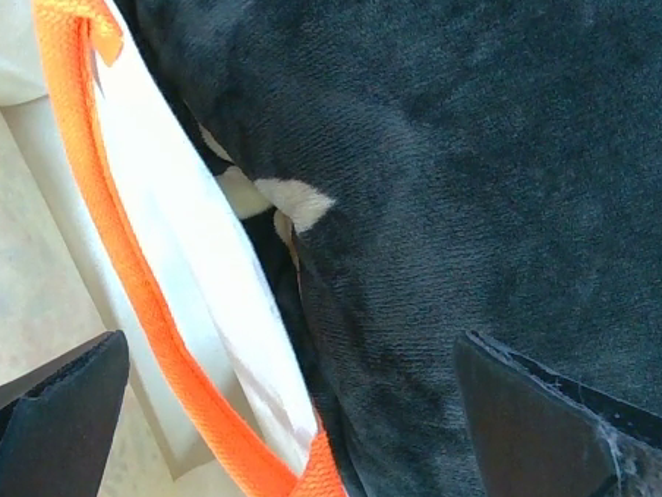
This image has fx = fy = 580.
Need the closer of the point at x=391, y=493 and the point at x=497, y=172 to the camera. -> point at x=497, y=172
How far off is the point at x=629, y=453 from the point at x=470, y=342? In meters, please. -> 0.065
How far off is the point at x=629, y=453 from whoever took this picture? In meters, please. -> 0.068
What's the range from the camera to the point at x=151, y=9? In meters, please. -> 0.274
